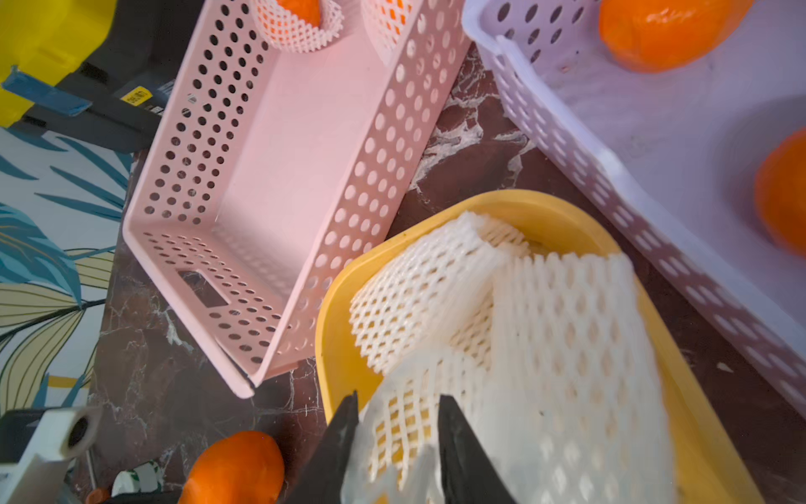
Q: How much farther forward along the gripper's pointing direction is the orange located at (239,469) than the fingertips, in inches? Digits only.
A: 2.3
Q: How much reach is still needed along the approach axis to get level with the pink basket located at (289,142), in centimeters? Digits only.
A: 26.3
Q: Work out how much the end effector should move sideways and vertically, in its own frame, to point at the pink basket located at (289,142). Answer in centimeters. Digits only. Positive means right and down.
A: (-11.9, -4.6)
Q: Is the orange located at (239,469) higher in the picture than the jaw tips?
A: no
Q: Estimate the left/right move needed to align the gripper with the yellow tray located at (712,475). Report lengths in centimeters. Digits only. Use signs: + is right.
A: 10.6
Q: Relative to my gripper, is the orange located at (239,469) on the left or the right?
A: left
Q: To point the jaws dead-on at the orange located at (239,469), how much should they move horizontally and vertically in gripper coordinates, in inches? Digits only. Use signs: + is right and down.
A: (-4.7, 5.9)
